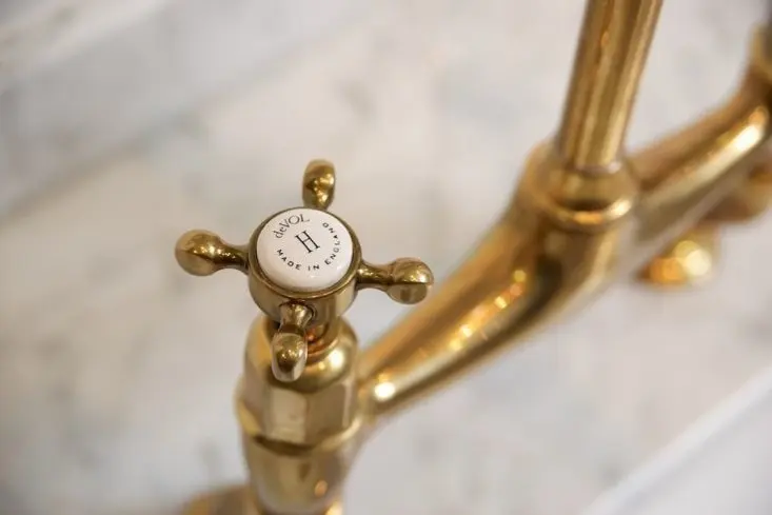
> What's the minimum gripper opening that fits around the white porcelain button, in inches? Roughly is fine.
about 1 inch
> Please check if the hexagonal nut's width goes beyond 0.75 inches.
yep
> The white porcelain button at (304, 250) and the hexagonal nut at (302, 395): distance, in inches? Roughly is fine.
about 2 inches
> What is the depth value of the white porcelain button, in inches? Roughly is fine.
about 17 inches
